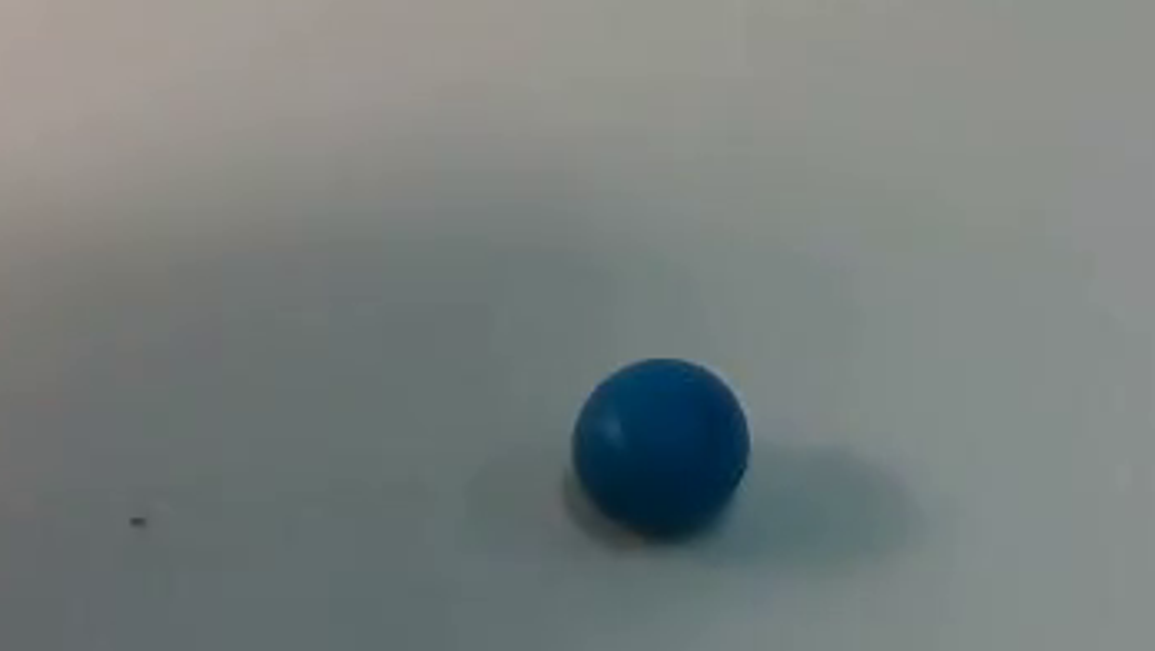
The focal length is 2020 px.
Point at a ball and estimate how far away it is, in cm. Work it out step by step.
Location: (655, 446)
Endpoints: (660, 360), (660, 543)
Apparent size = 543 − 360 = 183 px
Actual size ≈ 4.6 cm
Distance = focal length × actual size / apparent size = 2020 × 4.6 / 183 = 50.8 cm
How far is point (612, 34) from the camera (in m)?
0.661
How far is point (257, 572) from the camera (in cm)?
50.8
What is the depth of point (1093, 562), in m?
0.515
